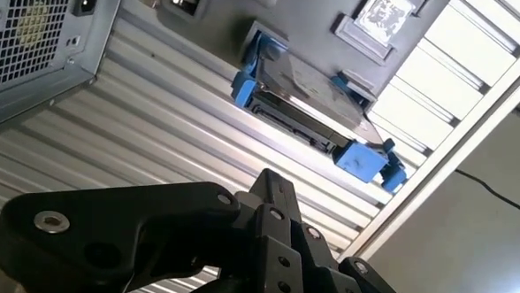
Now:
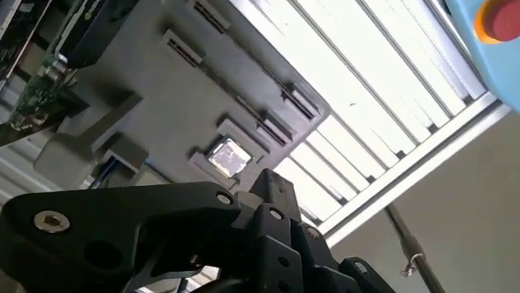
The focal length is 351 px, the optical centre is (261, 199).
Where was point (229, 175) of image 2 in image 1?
[384, 39]
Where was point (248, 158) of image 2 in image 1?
[408, 8]
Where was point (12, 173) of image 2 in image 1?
[137, 102]
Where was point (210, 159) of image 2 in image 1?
[362, 21]
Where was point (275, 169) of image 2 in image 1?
[433, 25]
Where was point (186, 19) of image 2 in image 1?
out of view
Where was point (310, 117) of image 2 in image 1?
out of view
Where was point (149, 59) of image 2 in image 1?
out of view
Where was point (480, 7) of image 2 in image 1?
out of view
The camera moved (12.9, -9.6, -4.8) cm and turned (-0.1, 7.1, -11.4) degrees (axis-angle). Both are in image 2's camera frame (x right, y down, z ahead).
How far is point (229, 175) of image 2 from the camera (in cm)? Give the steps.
In image 1: (384, 39)
Lens distortion: small
With the camera's turn undone = (384, 39) rotated by (0.1, -7.1, 11.4) degrees = (365, 67)
Shift in x = 365 - 229 = 136 px
Pixels from centre = 365 - 261 = 104 px
Depth = (focal length * move right - pixels from centre * move ahead) / shift = (351 * 12.9 - 104 * (-4.8)) / 136 = (4527.9 - (-499.2)) / 136 = 5027.1 / 136 = 37.0 cm
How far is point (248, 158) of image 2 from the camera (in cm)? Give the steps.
In image 1: (408, 8)
Lens distortion: small
With the camera's turn undone = (408, 8) rotated by (0.1, -7.1, 11.4) degrees = (392, 44)
Shift in x = 392 - 248 = 144 px
Pixels from centre = 392 - 261 = 131 px
Depth = (focal length * move right - pixels from centre * move ahead) / shift = (351 * 12.9 - 131 * (-4.8)) / 144 = (4527.9 - (-628.8)) / 144 = 5156.7 / 144 = 35.8 cm
